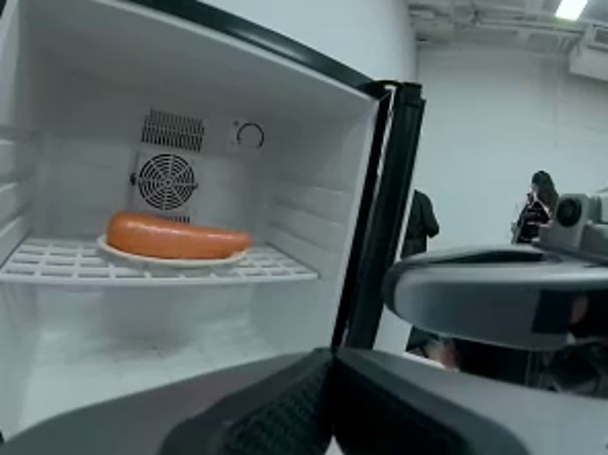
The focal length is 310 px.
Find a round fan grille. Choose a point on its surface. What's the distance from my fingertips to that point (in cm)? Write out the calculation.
Where the fingertips would meet: pixel (348, 336), depth ≈ 11.0 cm
Round fan grille: pixel (167, 180), depth ≈ 42.2 cm
Ahead = object depth - fingertip depth = 42.2 - 11.0 = 31.2 cm
Right of the fingertips ≈ -23.8 cm
Down from the fingertips ≈ -7.3 cm
Distance = √(ahead² + right² + down²) = √(31.2² + (-23.8)² + (-7.3)²) = 39.9 cm
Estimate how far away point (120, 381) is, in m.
0.319
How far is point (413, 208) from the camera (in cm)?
223.4
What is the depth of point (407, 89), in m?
0.360
